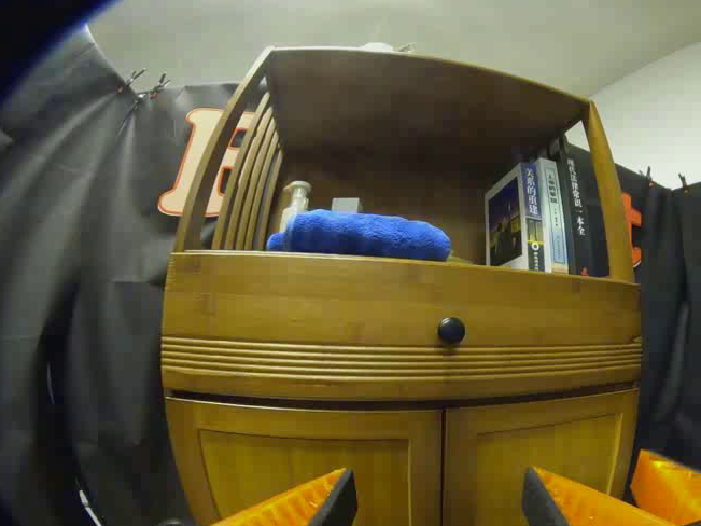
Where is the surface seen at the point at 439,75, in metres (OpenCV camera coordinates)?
(0.117, -0.353, 0.476)

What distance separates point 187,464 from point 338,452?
158mm

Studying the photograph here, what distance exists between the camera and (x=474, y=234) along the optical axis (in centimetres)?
67.0

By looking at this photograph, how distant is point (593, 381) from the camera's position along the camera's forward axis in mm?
272

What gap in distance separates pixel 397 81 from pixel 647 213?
936 millimetres

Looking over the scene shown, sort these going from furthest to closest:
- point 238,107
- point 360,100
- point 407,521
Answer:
1. point 360,100
2. point 238,107
3. point 407,521

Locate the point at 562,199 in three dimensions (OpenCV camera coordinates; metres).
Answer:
(0.319, -0.124, 0.455)

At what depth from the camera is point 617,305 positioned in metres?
0.298

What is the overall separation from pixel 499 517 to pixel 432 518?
0.274 ft

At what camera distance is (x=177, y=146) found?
718 millimetres

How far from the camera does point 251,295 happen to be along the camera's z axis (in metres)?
0.299

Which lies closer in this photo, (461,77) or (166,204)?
(461,77)

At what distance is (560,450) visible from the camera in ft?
0.886

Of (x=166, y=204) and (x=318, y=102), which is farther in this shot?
(x=166, y=204)

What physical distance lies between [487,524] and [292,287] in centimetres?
35.4

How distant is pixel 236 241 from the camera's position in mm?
535

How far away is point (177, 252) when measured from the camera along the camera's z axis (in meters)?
0.311

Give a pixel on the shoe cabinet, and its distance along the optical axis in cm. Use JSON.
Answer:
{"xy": [400, 348], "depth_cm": 28.7}
